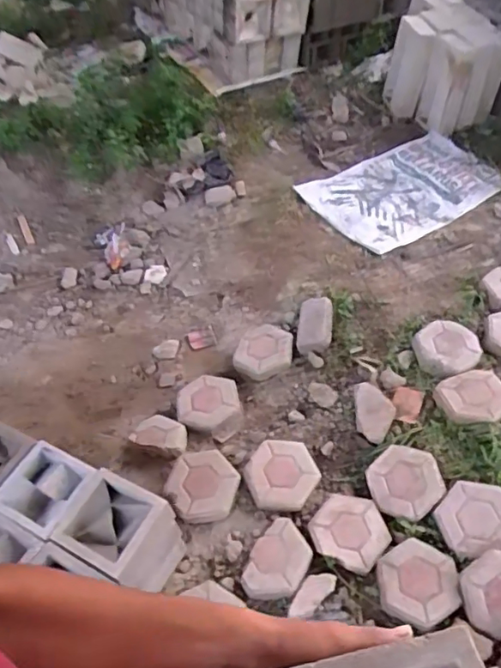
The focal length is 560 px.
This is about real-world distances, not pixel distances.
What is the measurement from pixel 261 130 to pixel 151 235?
2.762ft

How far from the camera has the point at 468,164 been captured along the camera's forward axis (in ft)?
8.36

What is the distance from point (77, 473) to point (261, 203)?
1.41 metres

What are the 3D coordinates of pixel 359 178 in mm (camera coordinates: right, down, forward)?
(491, -697, 2506)

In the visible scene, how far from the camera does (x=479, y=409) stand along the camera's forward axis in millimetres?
1619

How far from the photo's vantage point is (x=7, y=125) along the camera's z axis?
2349 millimetres

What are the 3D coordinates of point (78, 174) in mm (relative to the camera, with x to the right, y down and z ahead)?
(-737, -681, 2432)

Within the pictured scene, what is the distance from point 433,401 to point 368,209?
967 mm

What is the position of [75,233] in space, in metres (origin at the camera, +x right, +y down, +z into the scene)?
(-0.725, -0.418, 2.350)

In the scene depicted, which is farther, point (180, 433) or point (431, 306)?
point (431, 306)

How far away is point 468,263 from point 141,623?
2.01 m

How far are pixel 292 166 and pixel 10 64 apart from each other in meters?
1.30

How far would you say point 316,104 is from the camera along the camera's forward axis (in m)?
2.75

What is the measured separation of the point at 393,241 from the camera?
2.22 meters

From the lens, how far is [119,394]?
6.278ft

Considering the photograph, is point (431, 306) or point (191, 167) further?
point (191, 167)

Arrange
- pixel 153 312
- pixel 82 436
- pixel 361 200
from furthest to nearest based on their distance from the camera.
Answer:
1. pixel 361 200
2. pixel 153 312
3. pixel 82 436

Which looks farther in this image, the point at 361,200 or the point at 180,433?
the point at 361,200

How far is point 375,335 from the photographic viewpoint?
1.85 m

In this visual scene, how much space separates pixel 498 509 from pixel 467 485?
0.10 m

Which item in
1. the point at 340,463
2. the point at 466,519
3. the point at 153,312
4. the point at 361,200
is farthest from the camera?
the point at 361,200

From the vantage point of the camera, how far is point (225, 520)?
1.57 metres

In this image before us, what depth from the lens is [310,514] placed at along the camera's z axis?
1.58 metres
